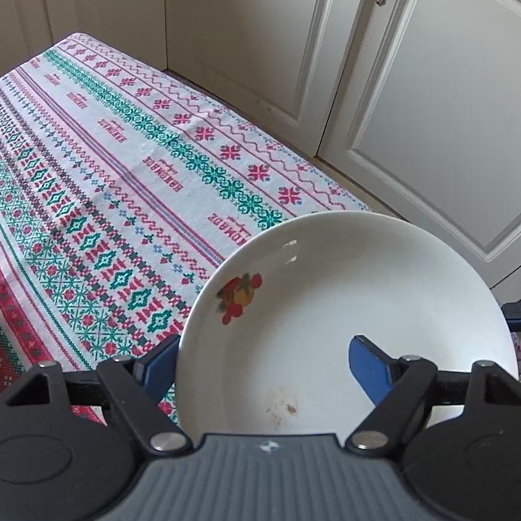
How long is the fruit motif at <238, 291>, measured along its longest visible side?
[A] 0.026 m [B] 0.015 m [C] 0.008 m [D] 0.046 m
A
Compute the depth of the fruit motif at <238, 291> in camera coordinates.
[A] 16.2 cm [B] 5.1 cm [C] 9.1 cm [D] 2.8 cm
A
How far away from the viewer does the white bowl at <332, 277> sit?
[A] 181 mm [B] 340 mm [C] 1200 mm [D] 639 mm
A
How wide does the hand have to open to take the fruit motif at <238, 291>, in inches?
0.6 in.
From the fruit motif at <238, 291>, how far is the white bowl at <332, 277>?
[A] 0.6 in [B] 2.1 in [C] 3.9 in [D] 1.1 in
B
